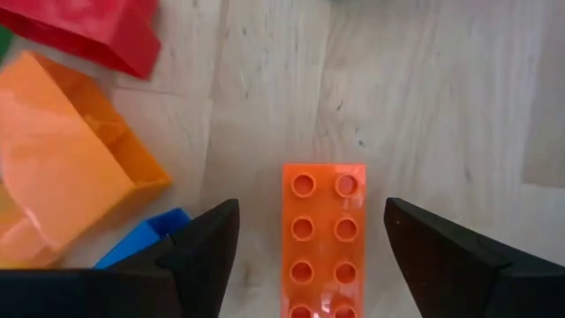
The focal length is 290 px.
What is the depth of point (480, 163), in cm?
12.4
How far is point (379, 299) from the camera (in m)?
0.124
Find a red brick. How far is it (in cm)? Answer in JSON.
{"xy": [88, 32], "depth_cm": 9.9}
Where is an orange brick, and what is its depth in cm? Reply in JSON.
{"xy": [323, 238], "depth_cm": 10.1}
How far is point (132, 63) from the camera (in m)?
0.115
